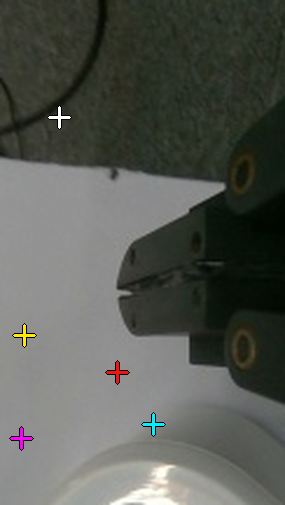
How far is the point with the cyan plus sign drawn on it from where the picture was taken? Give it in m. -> about 0.168 m
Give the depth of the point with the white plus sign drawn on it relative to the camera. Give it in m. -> about 0.995 m
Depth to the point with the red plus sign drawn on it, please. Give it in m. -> about 0.173 m
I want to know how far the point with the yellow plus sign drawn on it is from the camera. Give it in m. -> about 0.185 m
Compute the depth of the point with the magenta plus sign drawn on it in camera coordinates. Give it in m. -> about 0.183 m
